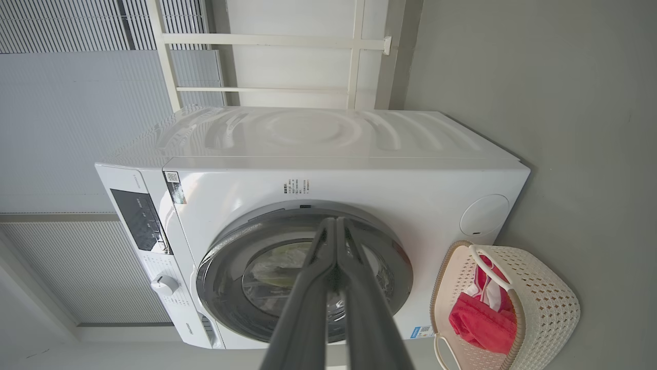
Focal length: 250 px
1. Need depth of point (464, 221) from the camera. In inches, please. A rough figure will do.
20 inches
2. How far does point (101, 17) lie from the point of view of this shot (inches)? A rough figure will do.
36 inches
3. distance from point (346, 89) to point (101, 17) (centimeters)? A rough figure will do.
100 centimeters
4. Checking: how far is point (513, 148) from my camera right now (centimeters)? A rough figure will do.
51 centimeters
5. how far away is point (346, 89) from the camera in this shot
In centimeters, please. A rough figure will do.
110 centimeters
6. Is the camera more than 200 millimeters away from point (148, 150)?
Yes
